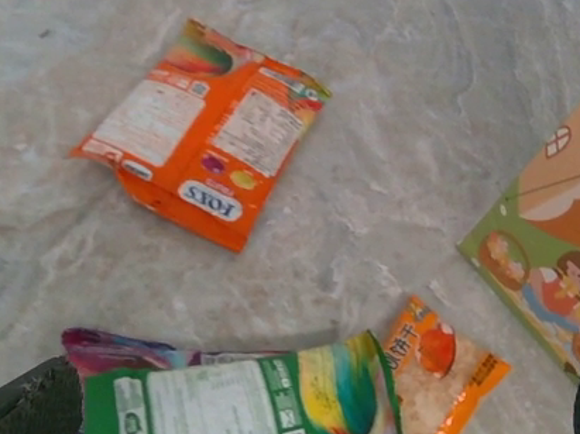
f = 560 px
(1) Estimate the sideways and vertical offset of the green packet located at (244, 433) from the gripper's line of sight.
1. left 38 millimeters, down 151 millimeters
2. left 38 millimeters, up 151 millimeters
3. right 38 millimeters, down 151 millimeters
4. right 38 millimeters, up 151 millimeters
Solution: 1.
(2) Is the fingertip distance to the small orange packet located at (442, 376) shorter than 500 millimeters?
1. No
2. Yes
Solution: 2.
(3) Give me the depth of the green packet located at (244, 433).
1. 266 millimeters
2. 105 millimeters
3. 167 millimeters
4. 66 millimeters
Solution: 1.
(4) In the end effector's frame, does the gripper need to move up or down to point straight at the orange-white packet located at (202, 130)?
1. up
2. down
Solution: 2.
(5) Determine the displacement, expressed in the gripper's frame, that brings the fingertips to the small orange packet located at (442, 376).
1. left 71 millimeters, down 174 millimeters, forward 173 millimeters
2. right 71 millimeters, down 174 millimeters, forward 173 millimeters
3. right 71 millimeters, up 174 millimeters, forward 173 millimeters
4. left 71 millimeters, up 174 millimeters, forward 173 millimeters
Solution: 2.
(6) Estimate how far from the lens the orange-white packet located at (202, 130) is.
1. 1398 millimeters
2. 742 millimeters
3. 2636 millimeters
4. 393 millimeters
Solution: 4.
